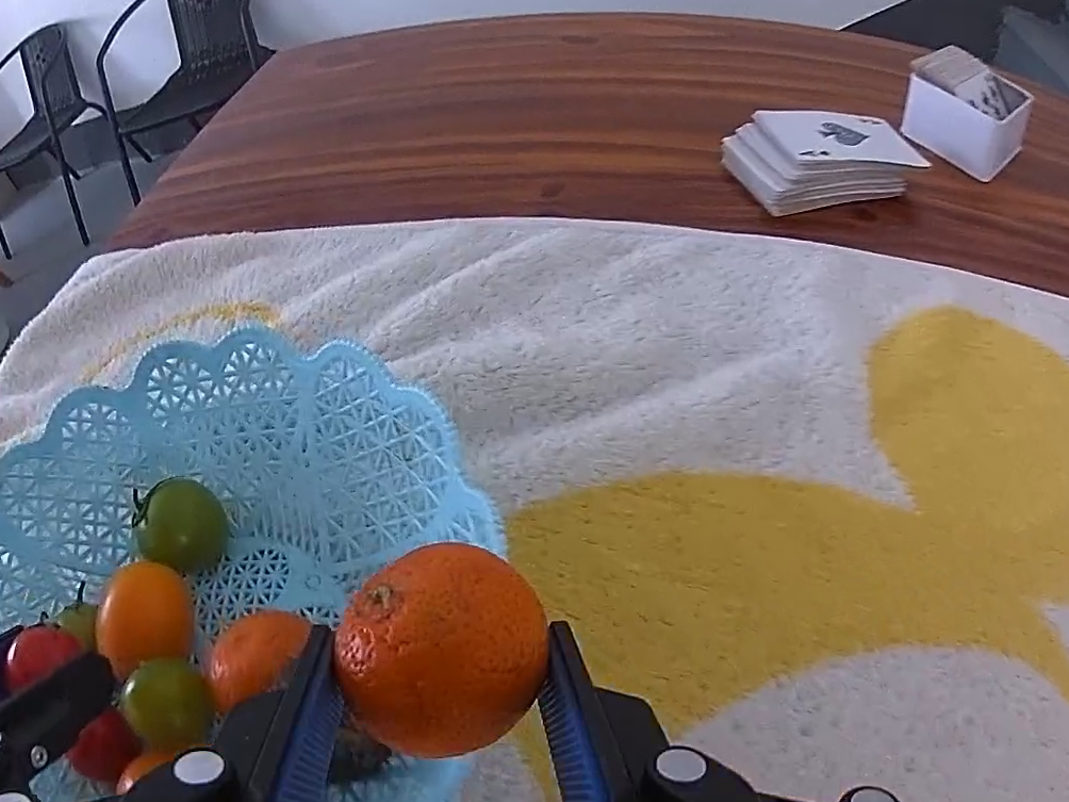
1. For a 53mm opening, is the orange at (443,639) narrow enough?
Yes
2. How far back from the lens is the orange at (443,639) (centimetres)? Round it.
10cm
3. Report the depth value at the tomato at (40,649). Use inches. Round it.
6in
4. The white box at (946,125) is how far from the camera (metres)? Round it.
0.28m
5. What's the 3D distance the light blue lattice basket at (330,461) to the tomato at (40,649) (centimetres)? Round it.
12cm
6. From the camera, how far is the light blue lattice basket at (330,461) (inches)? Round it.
9in
